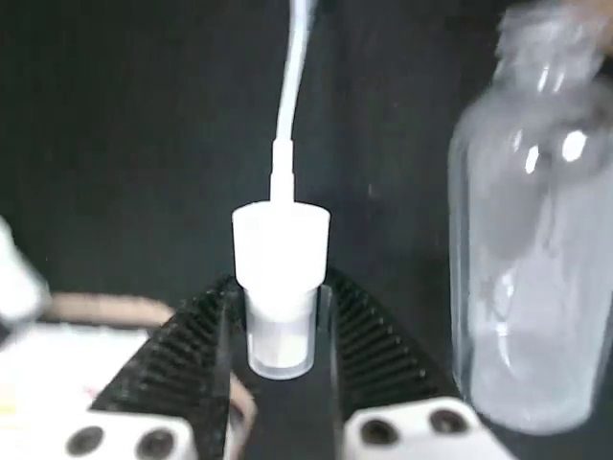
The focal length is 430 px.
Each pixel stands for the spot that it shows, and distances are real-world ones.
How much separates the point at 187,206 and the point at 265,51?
0.054 m

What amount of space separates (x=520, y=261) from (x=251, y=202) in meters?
0.090

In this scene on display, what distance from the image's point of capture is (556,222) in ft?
0.443

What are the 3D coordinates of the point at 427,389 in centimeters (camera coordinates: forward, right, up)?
(8.8, 2.6, -3.4)

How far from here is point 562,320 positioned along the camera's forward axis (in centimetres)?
15.2

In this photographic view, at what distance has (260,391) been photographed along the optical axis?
0.623 feet

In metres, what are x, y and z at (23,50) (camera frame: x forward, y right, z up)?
(0.118, -0.075, 0.047)

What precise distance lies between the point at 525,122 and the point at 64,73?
0.128m

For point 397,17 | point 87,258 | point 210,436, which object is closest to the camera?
point 210,436

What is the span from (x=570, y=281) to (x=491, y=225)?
0.035m

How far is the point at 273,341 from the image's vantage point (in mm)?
122

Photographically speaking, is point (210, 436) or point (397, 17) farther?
point (397, 17)

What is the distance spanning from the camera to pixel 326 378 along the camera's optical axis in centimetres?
18.4

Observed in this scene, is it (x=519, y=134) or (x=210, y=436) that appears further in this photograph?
(x=519, y=134)

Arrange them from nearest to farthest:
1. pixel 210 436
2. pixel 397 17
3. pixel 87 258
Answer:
pixel 210 436 → pixel 397 17 → pixel 87 258

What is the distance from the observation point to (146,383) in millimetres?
87

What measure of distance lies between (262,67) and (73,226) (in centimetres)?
8.4

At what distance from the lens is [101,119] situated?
126 millimetres

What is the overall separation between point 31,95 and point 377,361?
0.118 metres

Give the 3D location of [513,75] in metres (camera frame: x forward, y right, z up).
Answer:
(0.118, 0.057, 0.040)

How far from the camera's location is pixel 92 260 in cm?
15.4

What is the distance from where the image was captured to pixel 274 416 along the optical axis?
7.74 inches

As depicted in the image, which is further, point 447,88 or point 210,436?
point 447,88
